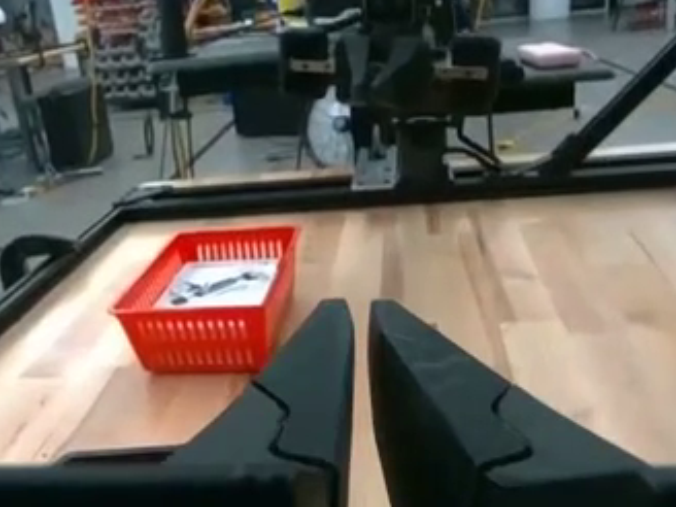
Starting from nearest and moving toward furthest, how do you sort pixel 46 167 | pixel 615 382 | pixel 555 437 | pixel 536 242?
pixel 555 437
pixel 615 382
pixel 536 242
pixel 46 167

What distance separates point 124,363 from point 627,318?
348mm

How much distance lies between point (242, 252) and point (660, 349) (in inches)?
12.70

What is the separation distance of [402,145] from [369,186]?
0.056 meters

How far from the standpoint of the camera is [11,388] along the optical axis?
17.85 inches

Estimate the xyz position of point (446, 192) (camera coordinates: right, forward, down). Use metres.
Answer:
(0.108, 0.682, -0.062)

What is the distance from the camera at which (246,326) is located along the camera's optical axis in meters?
0.433

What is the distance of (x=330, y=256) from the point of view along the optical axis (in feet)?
1.966

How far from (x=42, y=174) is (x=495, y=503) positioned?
3790 millimetres

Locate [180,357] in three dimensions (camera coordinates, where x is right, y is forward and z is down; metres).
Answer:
(-0.106, 0.444, 0.069)

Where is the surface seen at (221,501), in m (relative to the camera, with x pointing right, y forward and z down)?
(-0.006, 0.036, 0.013)

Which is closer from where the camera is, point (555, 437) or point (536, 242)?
point (555, 437)

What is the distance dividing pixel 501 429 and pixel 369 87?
0.492 metres

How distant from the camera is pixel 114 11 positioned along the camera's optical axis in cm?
340.0

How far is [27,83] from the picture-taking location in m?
3.374

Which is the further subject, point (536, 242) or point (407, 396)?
point (536, 242)

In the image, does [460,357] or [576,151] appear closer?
[460,357]

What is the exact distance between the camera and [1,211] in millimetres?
2997

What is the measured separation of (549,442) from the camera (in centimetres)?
6.4

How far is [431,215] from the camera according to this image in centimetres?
65.7

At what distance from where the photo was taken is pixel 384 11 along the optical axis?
0.507 meters

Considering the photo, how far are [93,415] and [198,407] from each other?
0.225 ft

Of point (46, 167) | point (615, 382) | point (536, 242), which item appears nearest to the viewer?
point (615, 382)
